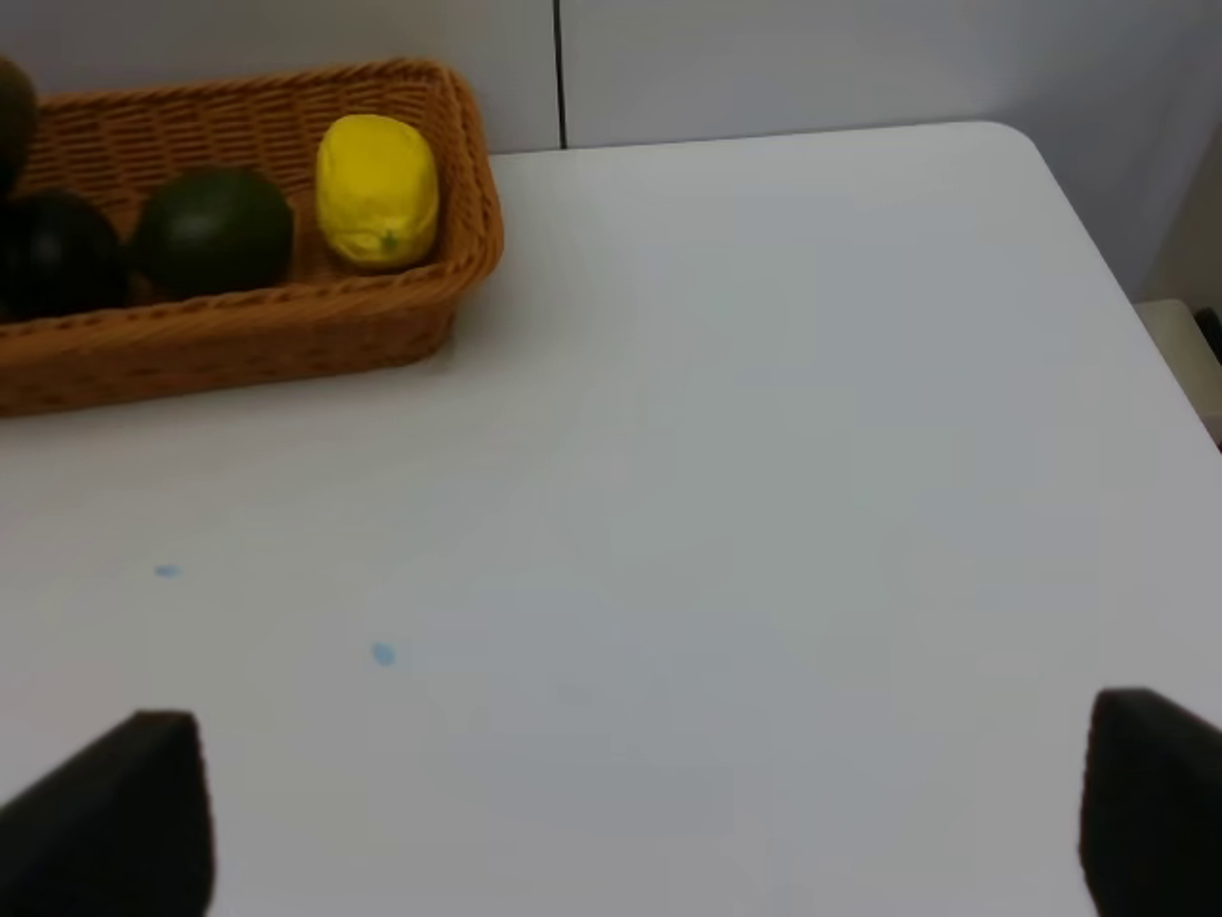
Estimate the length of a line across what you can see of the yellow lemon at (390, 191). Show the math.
Actual size ≈ 5.6 cm
Opposite edges: (317, 191), (438, 191)
Size in the image = 438 − 317 = 121 px
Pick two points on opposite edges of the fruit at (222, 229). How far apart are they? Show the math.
Actual size ≈ 7.1 cm
Opposite edges: (133, 240), (292, 221)
Size in the image = √((292 − 133)² + (240 − 221)²) = 160 px
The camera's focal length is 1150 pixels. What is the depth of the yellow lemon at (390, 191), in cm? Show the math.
Distance = focal length × actual size ÷ size in the image = 1150 × 5.6 ÷ 121 = 53.2 cm
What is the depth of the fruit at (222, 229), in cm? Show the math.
Distance = focal length × actual size ÷ size in the image = 1150 × 7.1 ÷ 160 = 51.0 cm
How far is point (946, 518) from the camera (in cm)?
48.7
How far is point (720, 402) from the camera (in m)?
0.537
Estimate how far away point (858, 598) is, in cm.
46.0
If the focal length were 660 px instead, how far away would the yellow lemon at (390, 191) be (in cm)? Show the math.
Distance = focal length × actual size ÷ size in the image = 660 × 5.6 ÷ 121 = 30.5 cm
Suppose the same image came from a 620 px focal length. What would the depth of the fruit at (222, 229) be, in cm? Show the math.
Distance = focal length × actual size ÷ size in the image = 620 × 7.1 ÷ 160 = 27.5 cm
